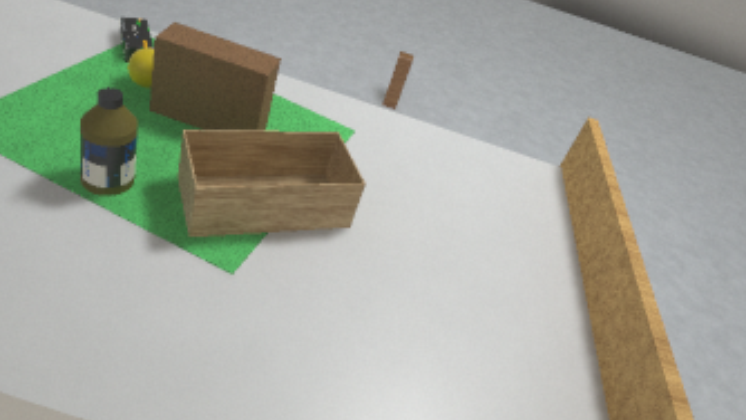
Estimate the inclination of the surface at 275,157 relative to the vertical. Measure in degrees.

0

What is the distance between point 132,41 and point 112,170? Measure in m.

0.383

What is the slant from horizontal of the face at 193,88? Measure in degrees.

90

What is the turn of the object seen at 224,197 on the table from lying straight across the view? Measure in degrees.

22

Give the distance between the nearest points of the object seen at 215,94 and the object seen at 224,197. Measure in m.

0.072

